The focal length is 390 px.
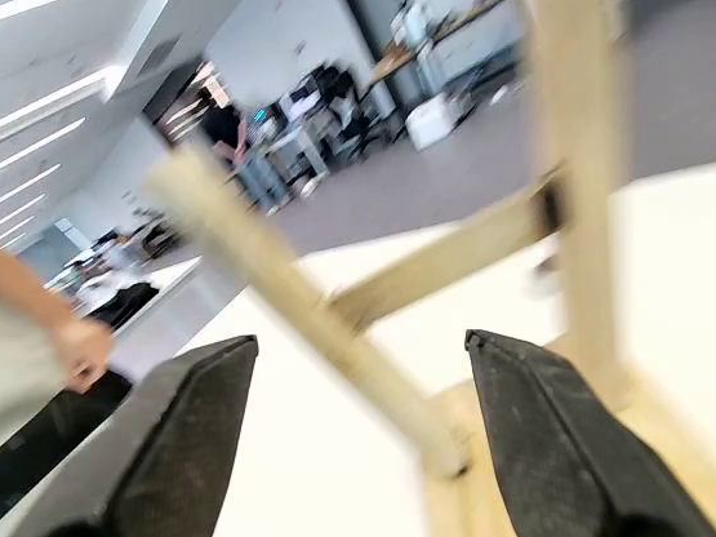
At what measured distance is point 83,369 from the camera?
2.385ft

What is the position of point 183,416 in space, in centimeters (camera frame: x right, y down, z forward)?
(-2.9, 2.4, 6.4)

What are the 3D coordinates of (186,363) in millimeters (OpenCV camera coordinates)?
(-33, 18, 75)

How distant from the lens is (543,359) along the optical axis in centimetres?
7.1

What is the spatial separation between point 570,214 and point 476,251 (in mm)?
40

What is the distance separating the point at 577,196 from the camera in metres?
0.158

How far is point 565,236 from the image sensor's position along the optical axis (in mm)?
168

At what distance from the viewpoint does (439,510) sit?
0.727 feet

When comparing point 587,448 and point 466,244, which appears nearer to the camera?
point 587,448

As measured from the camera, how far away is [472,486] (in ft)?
0.728

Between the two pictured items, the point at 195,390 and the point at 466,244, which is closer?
the point at 195,390

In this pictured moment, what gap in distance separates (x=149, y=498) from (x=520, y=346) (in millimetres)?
70

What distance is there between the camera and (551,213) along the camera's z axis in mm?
164

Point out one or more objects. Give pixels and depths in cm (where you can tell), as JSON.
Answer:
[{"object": "crossbar", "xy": [450, 258], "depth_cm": 17.2}, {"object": "slanted leg", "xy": [296, 307]}]

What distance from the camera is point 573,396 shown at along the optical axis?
6.2 centimetres

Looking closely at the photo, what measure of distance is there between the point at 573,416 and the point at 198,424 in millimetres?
62
